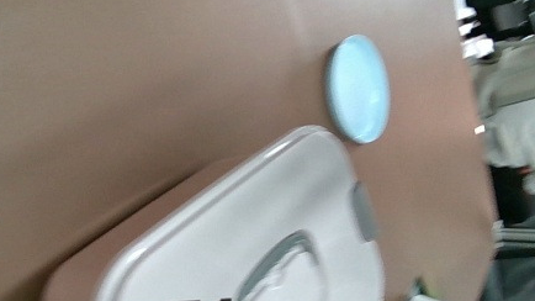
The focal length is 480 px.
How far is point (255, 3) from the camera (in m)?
0.664
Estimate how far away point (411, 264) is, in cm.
99.9
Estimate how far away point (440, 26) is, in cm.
119.8
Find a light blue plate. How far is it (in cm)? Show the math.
Position in the image: (356, 78)
Opposite edges: (357, 35), (357, 142)
Span in the image = 142 - 35 = 107 px
True span: about 18.3 cm
Depth = focal length * true span / span in the image = 480 * 18.3 / 107 = 82.1 cm
